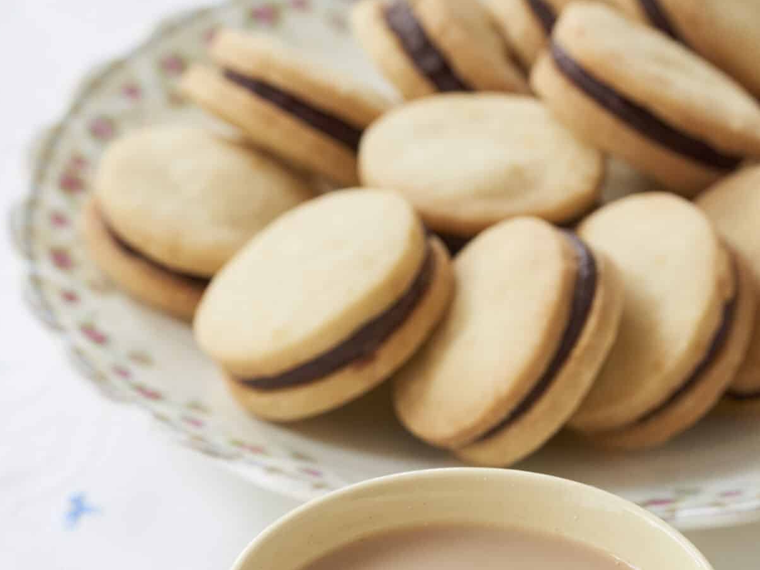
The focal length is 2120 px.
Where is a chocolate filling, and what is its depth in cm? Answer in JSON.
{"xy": [565, 340], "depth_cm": 48.7}
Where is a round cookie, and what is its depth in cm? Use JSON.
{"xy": [324, 302], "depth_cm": 49.9}
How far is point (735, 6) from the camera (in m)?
0.577
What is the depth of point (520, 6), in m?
0.589
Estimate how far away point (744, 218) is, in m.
0.527
